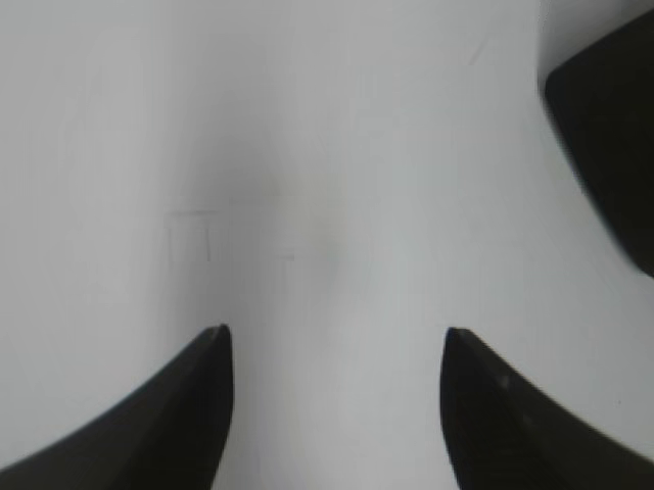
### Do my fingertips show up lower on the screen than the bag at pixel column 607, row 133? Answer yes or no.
Yes.

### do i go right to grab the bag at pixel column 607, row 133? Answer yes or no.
Yes.

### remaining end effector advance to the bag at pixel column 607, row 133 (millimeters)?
224

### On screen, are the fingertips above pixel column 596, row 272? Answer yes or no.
No.

